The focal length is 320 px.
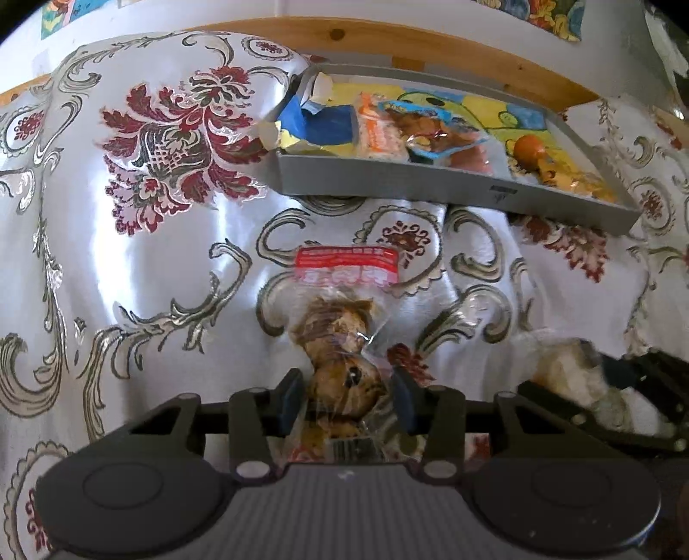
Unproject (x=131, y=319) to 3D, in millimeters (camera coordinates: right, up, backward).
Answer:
(-120, -11, -148)

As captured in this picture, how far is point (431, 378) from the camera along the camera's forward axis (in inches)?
7.12

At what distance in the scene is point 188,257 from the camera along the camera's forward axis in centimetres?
18.0

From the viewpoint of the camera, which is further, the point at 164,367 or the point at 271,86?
the point at 271,86

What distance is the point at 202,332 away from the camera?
166mm

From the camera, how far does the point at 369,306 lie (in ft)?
0.513

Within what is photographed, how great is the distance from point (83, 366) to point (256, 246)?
0.435ft

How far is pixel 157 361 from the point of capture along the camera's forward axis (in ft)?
0.484

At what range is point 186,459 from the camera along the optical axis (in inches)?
2.28

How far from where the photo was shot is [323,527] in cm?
4.4

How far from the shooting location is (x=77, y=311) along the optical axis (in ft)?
0.424

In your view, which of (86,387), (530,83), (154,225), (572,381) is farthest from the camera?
(530,83)

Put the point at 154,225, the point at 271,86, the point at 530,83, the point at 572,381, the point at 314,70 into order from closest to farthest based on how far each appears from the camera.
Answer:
the point at 572,381, the point at 154,225, the point at 271,86, the point at 314,70, the point at 530,83

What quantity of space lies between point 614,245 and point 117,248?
408 millimetres

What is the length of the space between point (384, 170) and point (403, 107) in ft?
0.326

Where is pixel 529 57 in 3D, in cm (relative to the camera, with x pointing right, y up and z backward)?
(31.9, 42.3, -36.9)

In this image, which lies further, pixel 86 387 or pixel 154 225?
pixel 154 225

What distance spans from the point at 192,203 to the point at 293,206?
7.8 cm

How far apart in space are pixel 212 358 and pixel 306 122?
23.1 cm

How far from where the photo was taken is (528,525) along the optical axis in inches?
1.49

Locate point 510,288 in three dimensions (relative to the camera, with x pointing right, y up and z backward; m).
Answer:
(0.112, 0.008, -0.200)

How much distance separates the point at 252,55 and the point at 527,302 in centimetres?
35.2

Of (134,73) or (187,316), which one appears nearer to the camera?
(187,316)
